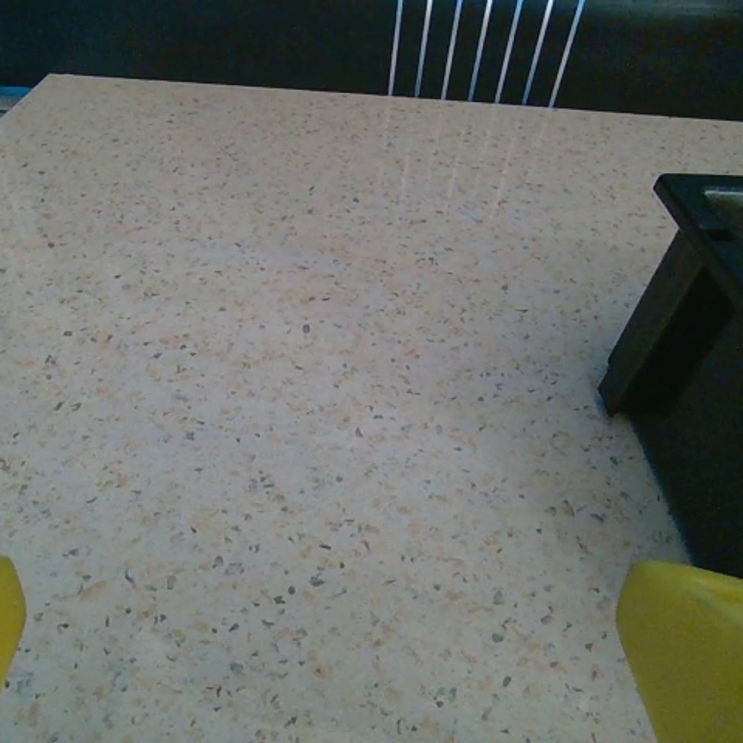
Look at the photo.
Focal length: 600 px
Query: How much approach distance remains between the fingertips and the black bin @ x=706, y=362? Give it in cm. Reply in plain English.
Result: The black bin: 8.6 centimetres.
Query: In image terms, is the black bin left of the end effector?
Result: no
